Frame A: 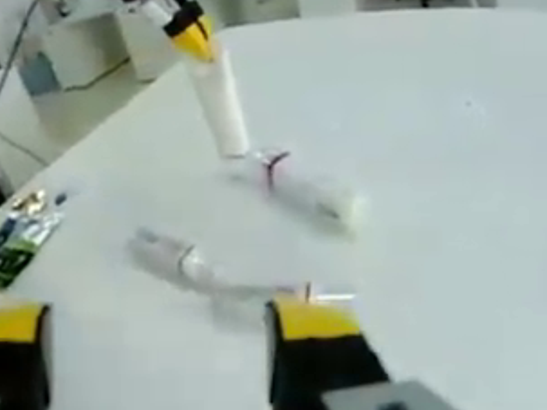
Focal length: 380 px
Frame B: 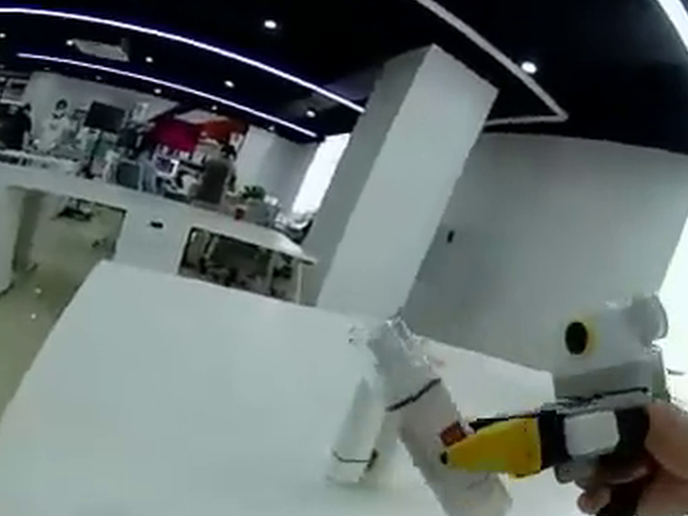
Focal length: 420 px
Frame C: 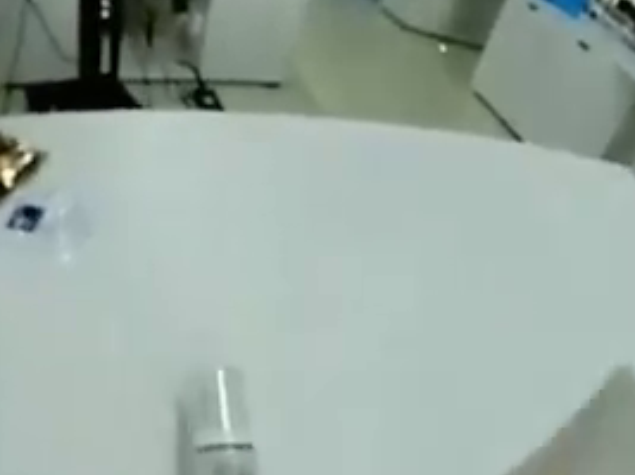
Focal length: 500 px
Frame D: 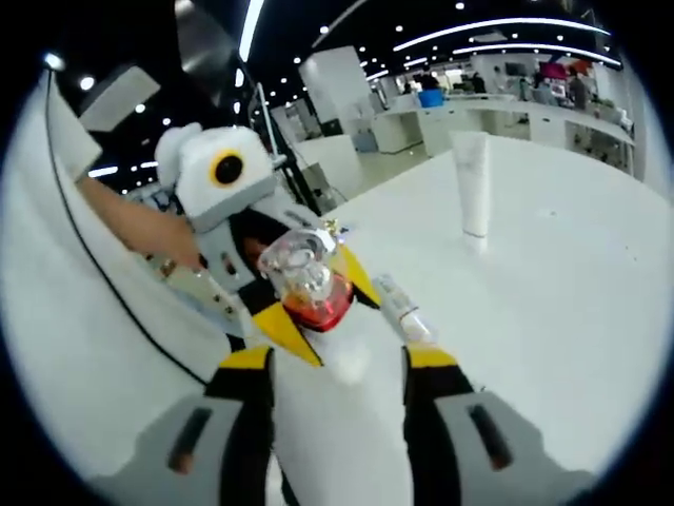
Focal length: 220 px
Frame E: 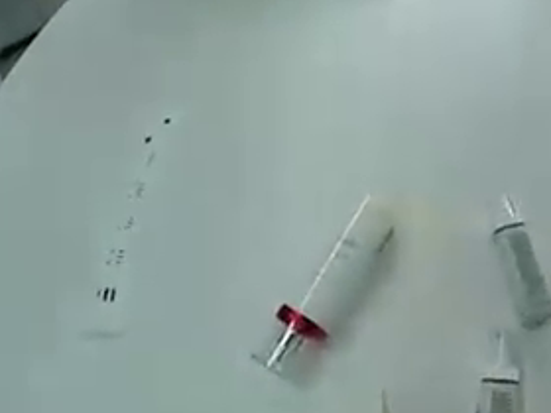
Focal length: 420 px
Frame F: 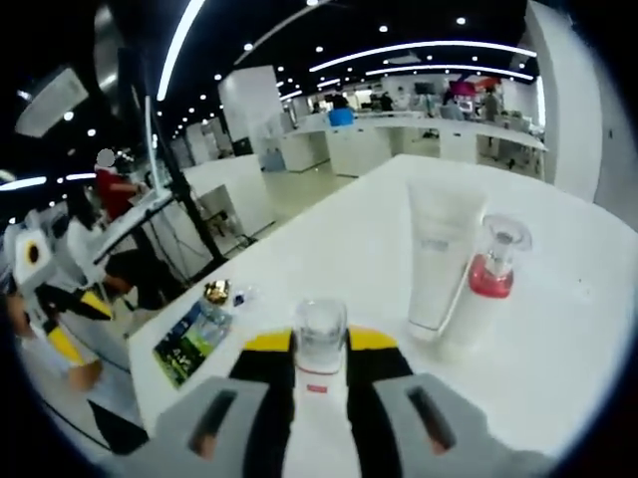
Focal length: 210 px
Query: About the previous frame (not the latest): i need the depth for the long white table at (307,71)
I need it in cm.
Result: 49.4
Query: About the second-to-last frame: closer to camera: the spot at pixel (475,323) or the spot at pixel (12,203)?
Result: spot at pixel (475,323)
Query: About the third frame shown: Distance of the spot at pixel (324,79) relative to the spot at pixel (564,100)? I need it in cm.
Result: 126.6
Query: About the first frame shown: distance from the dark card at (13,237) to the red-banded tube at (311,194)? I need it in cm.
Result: 42.3
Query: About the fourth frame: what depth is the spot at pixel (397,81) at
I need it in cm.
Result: 444.6
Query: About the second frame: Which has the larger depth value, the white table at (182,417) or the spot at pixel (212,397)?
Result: spot at pixel (212,397)
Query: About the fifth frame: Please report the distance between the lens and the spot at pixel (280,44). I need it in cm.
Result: 54.0
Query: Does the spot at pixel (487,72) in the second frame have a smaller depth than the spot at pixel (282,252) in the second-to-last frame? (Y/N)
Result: N
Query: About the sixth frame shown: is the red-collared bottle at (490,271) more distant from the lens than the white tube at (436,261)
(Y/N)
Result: N
